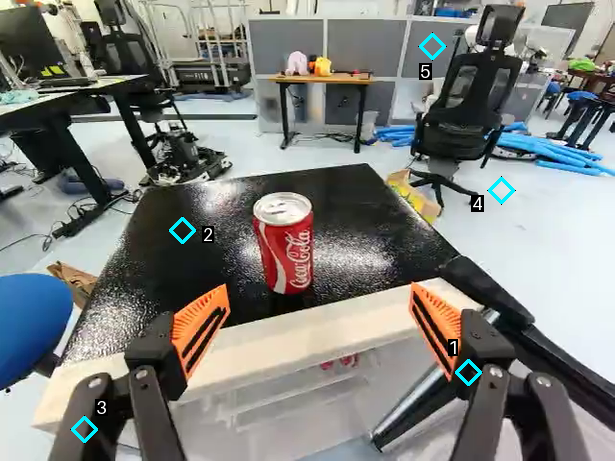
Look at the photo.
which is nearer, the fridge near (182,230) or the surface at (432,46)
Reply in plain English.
The closer one is the fridge near (182,230).
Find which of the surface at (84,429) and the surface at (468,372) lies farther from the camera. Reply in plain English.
The surface at (468,372).
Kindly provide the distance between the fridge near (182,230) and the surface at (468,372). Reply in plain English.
Just about 37.1 cm.
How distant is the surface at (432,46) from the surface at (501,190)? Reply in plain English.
Looks like 165.3 cm.
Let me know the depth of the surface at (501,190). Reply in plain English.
About 208.5 cm.
